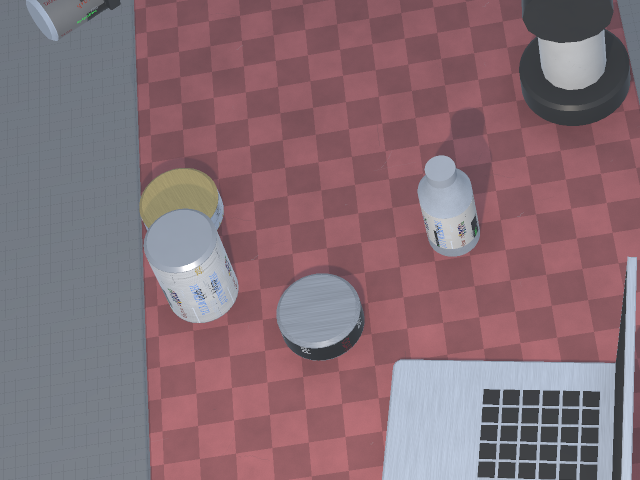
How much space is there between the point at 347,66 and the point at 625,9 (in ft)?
2.88

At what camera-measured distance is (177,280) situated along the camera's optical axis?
1.82m

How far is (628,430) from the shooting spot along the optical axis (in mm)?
1526

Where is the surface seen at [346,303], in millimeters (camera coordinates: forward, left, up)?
(1840, -26, -63)

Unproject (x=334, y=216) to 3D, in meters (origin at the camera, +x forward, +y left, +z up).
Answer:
(1.938, -0.015, 0.025)

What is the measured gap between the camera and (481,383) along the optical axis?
5.885 ft

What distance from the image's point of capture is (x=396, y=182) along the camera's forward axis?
76.65 inches

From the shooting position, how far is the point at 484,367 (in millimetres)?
1802

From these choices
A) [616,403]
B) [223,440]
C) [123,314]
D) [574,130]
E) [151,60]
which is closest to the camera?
[616,403]

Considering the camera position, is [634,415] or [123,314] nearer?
[634,415]

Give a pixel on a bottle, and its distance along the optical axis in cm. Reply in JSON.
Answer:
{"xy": [448, 208], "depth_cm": 181.4}

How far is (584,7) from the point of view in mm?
1789

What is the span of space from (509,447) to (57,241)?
1158 millimetres

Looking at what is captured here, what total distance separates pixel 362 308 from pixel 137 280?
2.877 feet

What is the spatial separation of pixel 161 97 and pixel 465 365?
1.617ft

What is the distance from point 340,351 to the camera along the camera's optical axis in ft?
6.04

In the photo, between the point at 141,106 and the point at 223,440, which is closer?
the point at 223,440

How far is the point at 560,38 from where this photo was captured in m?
1.83
